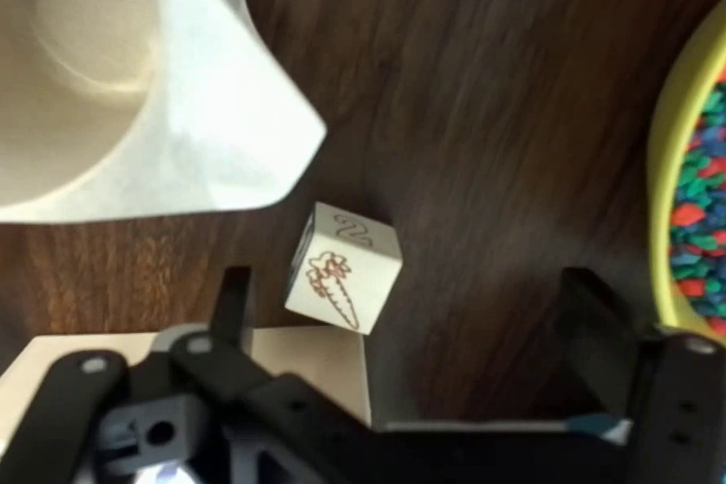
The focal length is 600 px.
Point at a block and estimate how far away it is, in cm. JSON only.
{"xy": [344, 269], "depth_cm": 18.5}
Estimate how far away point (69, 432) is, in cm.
9.1
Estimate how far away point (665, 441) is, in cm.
8.3
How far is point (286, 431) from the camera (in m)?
0.09
